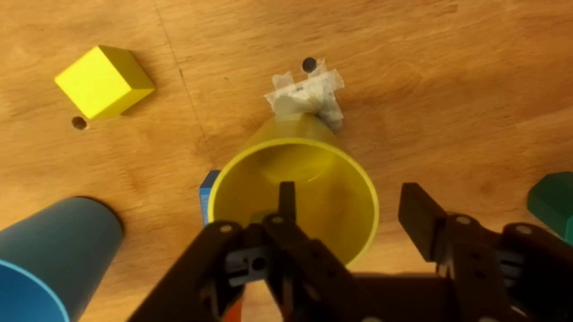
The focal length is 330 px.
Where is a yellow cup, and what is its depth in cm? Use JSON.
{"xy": [331, 201], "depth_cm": 19.9}
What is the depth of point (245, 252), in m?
0.11
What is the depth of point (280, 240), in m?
0.11
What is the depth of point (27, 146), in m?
0.23
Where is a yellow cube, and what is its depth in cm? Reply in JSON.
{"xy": [103, 85], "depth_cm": 18.3}
